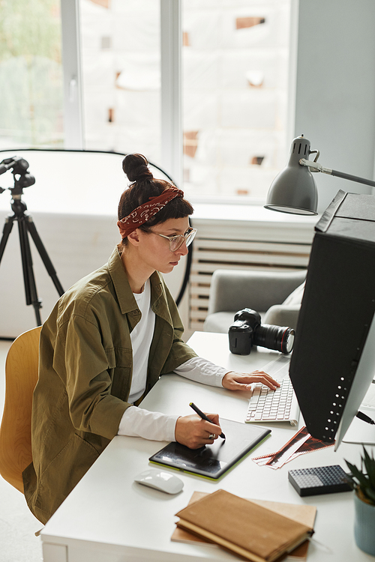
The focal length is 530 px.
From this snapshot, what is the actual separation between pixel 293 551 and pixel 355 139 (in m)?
2.85

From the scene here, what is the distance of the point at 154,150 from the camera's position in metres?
3.70

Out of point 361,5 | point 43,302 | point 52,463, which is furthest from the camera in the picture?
point 43,302

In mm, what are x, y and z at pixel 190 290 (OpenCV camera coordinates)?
(21, 60, 3389)

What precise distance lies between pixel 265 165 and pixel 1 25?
2.10 metres

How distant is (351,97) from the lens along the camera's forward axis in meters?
3.15

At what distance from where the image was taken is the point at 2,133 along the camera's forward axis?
153 inches

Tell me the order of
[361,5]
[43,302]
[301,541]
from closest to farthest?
[301,541] < [361,5] < [43,302]

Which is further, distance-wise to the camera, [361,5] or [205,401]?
[361,5]

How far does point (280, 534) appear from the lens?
783mm

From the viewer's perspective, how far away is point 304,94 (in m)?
3.20

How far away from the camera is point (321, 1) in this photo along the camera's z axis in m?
3.06

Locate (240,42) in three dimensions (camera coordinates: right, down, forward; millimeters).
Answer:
(342, -1546, 3443)

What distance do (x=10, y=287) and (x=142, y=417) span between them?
8.99 ft

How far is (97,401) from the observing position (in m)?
1.15

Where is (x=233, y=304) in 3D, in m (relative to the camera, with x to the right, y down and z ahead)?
(0.24, 0.13, 2.82)

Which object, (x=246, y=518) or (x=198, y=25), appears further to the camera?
(x=198, y=25)

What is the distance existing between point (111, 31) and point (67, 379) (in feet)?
9.90

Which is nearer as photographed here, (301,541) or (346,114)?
(301,541)

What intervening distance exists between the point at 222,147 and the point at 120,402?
108 inches

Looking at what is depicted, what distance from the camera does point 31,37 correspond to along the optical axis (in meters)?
3.69

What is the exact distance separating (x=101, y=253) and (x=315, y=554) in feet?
9.26

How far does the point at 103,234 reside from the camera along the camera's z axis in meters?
3.42
